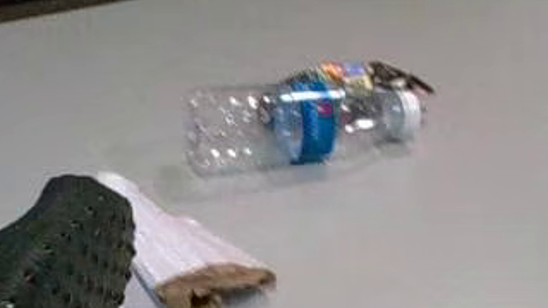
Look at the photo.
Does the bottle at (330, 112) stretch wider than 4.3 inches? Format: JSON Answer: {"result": false}
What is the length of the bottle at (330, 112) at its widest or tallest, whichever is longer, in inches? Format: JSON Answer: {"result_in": 5.6}
